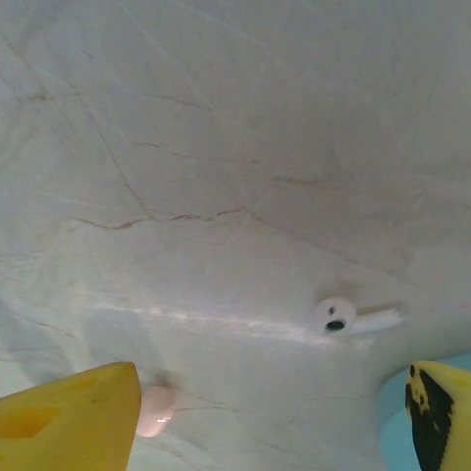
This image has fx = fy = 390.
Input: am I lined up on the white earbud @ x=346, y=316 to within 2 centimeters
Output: No.
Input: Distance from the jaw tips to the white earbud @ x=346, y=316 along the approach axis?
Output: 5.0 centimeters.
